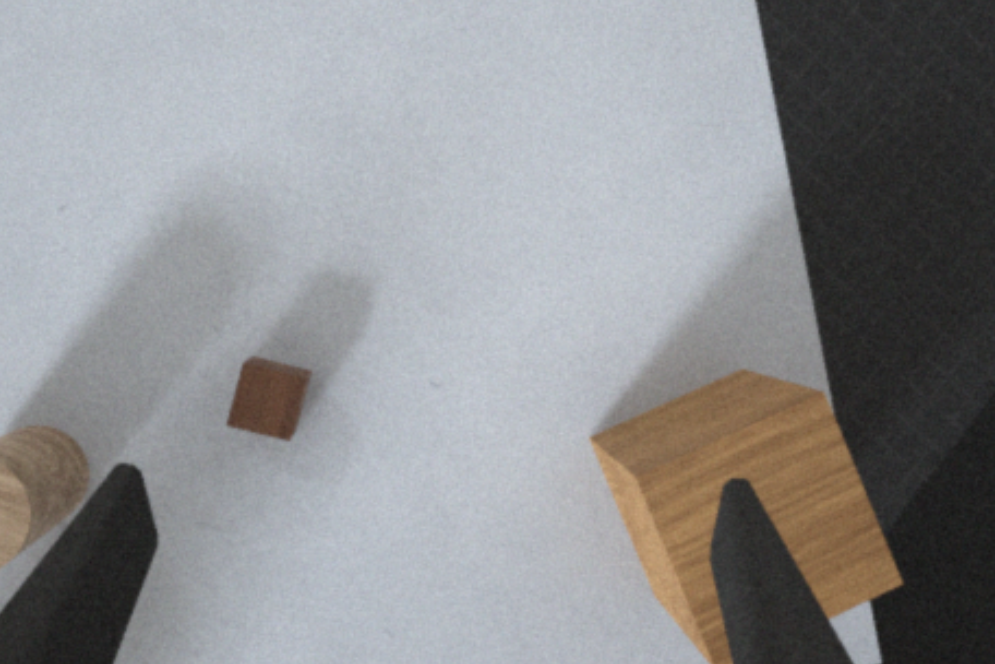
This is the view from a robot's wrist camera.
[request] If the gripper were to line up with the block at pixel (269,398), would it shift left or right?
[reply] left
[request] If the gripper were to line up with the cube at pixel (786,468), would it shift left or right?
[reply] right
[request] If the gripper were to line up with the spot at (313,451), would it shift left or right?
[reply] left
